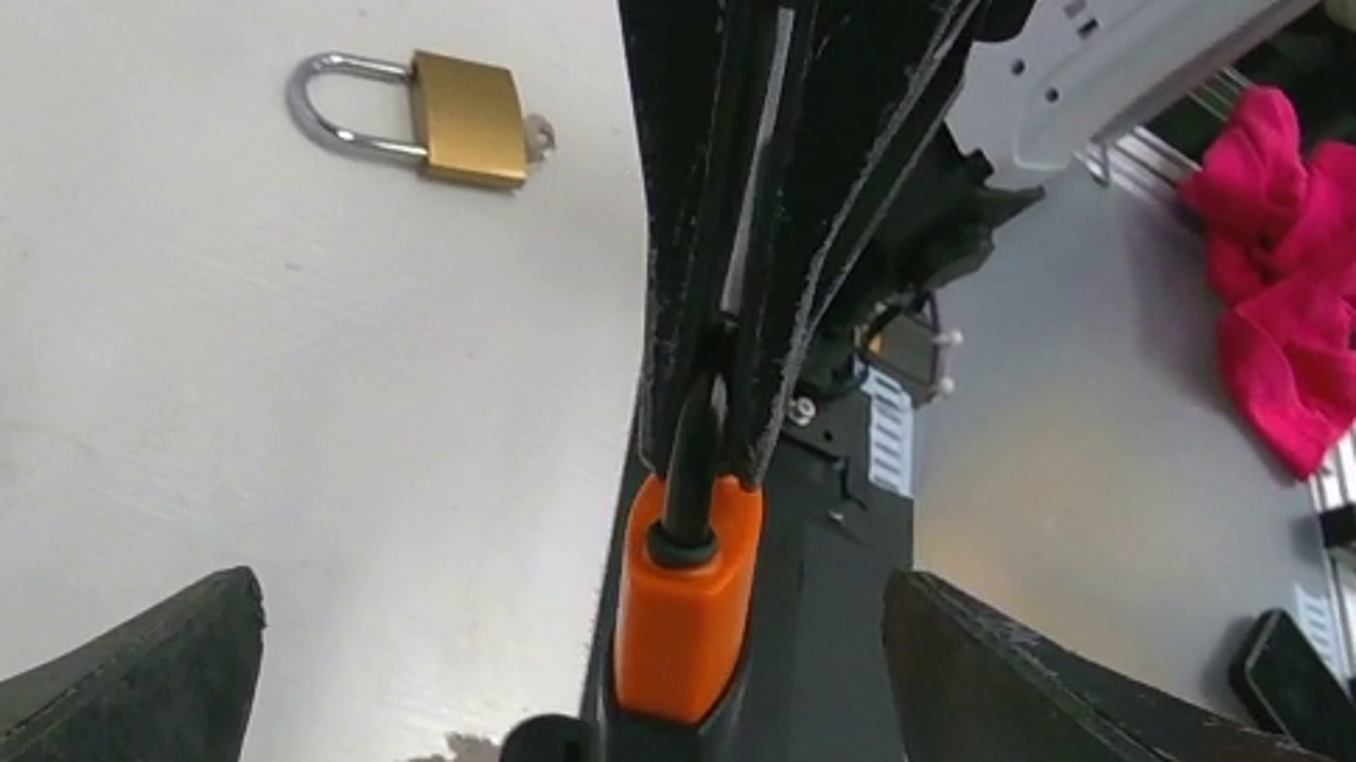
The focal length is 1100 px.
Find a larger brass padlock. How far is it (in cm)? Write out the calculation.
Position in the image: (474, 135)
Edges: (289, 83), (549, 140)
Size in pixels = sqrt((549 - 289)**2 + (140 - 83)**2) = 266 px
Real size ~ 13.0 cm
Distance from the camera = focal length * real size / size in pixels = 1100 * 13.0 / 266 = 53.8 cm
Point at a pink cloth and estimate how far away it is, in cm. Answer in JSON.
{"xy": [1315, 247], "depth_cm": 78.2}
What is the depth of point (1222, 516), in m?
0.72
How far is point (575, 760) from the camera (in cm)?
21.7
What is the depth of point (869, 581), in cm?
54.5
